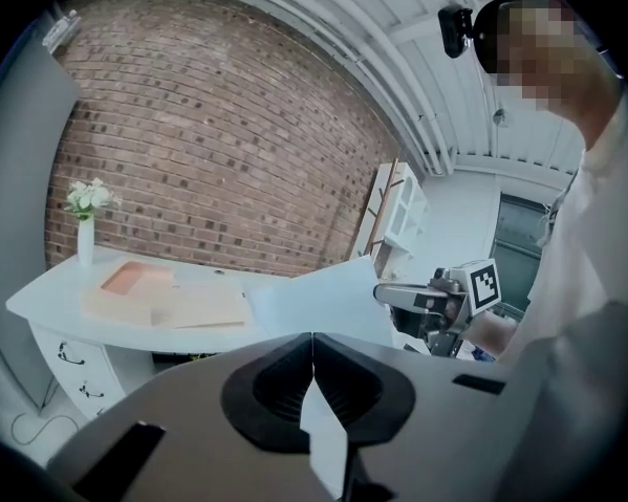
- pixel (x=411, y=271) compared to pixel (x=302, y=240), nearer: pixel (x=302, y=240)
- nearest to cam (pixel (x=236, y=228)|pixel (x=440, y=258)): pixel (x=236, y=228)
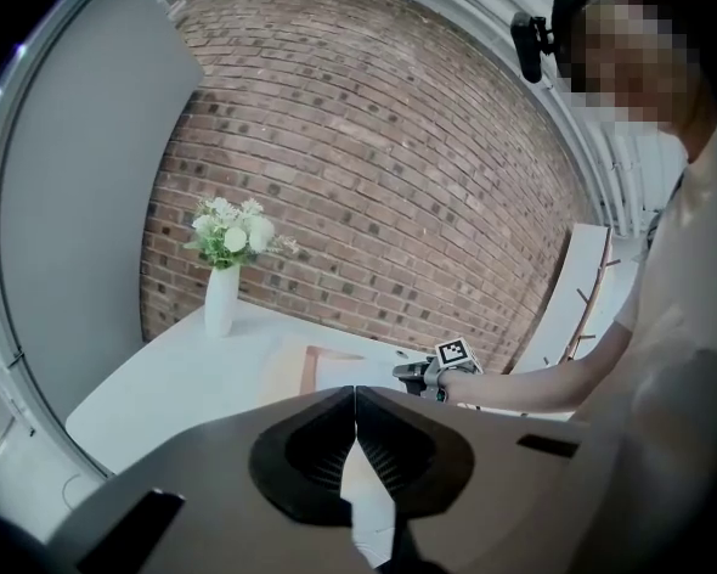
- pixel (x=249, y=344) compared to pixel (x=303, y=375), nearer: pixel (x=303, y=375)
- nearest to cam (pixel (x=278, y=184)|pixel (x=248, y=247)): pixel (x=248, y=247)
